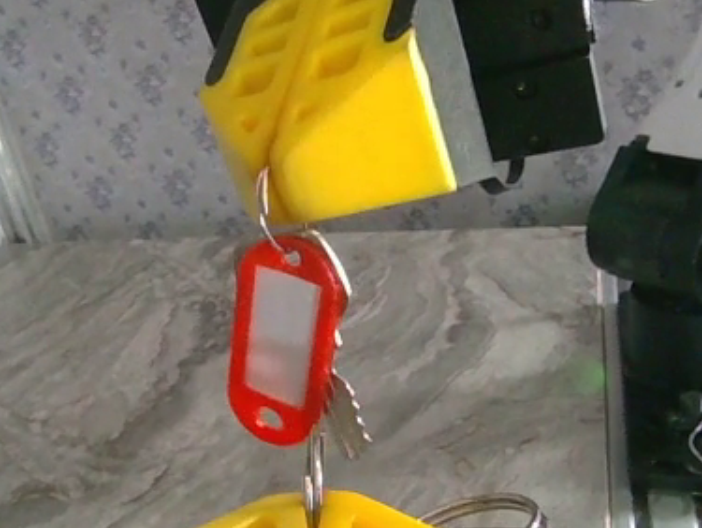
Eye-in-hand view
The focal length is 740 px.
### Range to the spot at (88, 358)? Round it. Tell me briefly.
Measured from the camera, the spot at (88, 358) is 24 inches away.

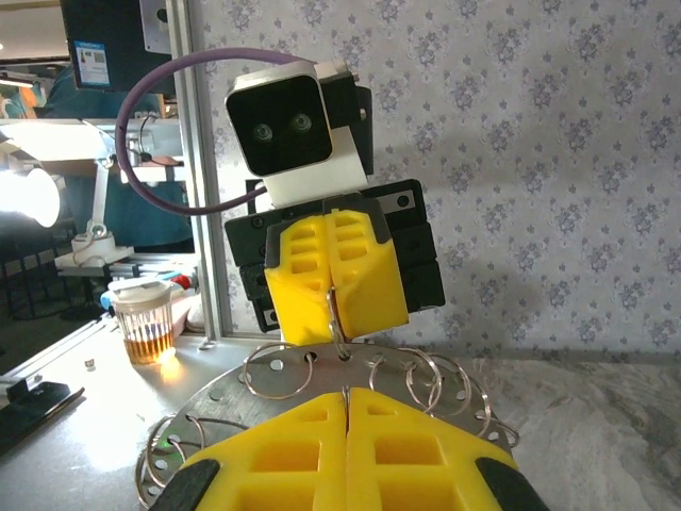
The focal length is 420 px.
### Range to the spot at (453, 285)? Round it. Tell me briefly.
Measured from the camera, the spot at (453, 285) is 28 inches away.

